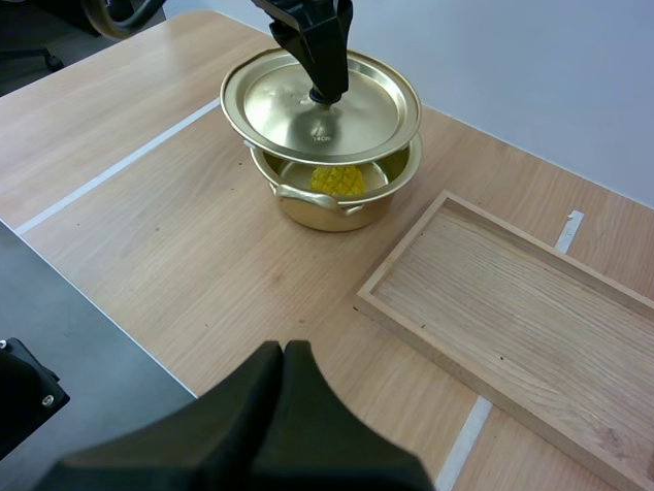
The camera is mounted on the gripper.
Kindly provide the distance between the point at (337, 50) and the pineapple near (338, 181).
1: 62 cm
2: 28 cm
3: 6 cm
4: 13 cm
4
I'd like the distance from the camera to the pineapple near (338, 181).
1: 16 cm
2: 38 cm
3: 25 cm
2
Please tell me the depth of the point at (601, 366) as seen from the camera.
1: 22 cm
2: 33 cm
2
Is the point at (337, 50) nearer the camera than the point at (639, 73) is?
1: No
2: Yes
2
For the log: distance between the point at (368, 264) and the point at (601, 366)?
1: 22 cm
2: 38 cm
1
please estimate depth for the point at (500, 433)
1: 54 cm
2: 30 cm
2
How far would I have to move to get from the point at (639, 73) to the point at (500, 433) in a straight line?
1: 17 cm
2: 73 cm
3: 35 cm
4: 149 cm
3
